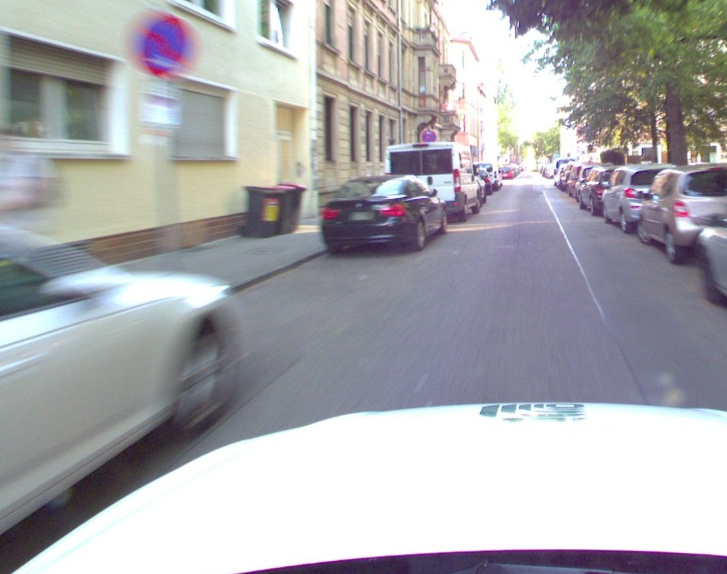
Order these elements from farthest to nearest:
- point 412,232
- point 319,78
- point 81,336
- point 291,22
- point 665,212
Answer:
1. point 319,78
2. point 291,22
3. point 412,232
4. point 665,212
5. point 81,336

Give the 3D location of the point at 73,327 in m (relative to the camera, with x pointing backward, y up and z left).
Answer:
(-3.25, -0.13, 1.19)

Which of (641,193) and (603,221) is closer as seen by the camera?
(641,193)

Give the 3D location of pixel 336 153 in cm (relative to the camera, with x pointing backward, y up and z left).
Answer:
(-2109, 423, 78)

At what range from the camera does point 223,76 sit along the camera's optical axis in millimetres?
13602

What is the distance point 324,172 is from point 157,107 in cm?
876

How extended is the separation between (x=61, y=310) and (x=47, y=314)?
0.28 feet

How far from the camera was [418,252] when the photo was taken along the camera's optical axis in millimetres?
11557

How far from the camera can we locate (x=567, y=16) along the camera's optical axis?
504 inches

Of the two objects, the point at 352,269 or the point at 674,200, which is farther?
the point at 352,269

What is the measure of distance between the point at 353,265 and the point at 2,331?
7854 mm

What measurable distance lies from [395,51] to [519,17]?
17326mm

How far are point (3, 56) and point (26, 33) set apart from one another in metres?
0.39

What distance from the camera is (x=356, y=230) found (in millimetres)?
11361

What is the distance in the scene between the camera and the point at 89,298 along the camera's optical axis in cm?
346

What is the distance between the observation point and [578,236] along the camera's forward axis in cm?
1259

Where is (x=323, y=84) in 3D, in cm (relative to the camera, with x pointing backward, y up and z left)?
(-1949, 601, 115)

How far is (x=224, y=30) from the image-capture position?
13.5 metres

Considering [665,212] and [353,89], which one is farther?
[353,89]

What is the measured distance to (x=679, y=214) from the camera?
8613 mm

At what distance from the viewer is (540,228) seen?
1453 centimetres

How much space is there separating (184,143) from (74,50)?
3.19 metres

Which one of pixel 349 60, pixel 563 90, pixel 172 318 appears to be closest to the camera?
pixel 172 318
